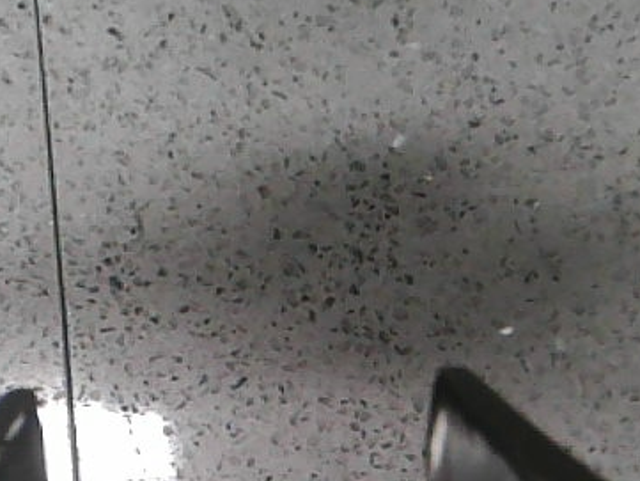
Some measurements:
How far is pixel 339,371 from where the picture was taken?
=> ~0.223 metres
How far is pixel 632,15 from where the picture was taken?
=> ~0.232 metres
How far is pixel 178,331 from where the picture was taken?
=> ~0.218 metres
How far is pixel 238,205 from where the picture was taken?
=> ~0.220 metres
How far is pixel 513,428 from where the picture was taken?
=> ~0.099 metres
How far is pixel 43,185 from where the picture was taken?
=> ~0.213 metres
